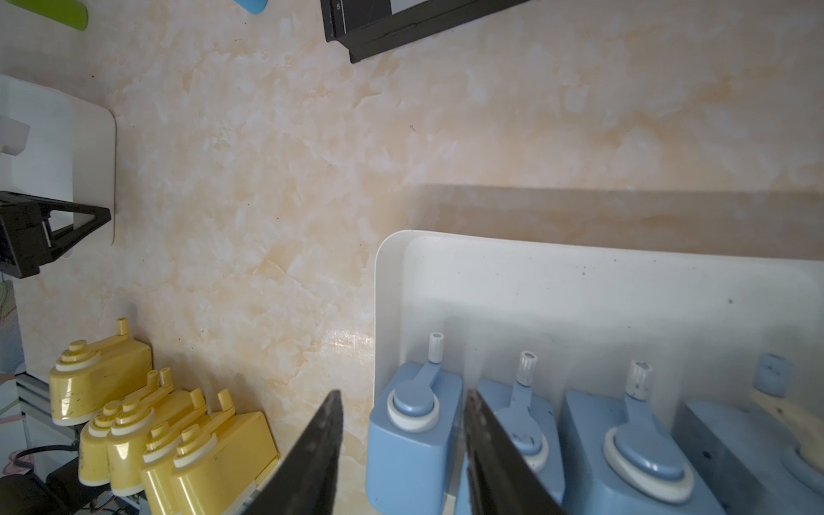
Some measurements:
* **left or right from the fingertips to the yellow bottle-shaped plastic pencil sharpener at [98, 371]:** Left.
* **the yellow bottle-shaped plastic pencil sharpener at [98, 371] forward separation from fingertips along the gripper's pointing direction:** 17.7 centimeters.
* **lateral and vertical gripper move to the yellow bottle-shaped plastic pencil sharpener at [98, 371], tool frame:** Left 36.0 centimeters, down 18.3 centimeters.
